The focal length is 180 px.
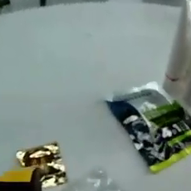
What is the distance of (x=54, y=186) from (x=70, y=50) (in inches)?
13.76

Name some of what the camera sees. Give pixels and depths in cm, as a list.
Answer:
- crinkly gold foil packet (41, 164): 21.1 cm
- tall white tube (182, 42): 25.0 cm
- big white round counter (60, 80): 35.2 cm

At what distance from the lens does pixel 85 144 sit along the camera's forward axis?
237 mm

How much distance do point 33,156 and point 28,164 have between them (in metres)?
0.01

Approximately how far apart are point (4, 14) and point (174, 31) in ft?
3.00

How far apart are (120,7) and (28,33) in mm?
577

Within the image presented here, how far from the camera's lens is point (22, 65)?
0.40m

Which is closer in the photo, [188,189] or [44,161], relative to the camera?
[188,189]

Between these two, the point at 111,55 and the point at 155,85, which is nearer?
the point at 155,85

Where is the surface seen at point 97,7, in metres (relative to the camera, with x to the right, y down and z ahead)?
(-0.007, -0.463, 0.858)

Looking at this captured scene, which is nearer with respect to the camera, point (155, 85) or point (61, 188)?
point (61, 188)

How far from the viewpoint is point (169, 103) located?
0.952 feet

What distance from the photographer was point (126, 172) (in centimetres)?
20.3

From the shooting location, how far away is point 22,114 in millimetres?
280

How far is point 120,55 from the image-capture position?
1.420ft

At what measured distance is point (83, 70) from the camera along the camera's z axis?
0.38 meters

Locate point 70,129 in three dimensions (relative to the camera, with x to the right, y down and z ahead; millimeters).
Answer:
(-37, 49, 258)

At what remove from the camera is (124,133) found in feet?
0.81
